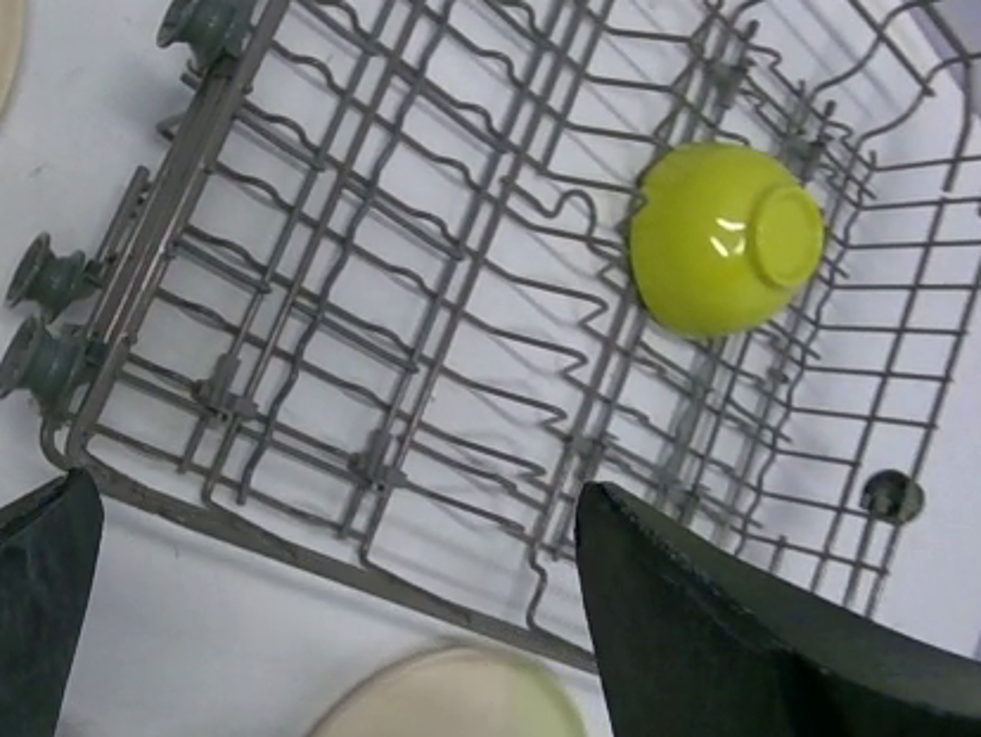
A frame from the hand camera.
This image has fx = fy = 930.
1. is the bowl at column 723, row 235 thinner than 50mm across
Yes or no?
No.
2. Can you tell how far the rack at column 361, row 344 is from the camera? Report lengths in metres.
0.419m.
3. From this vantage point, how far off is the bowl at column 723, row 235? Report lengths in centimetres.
47.1cm.
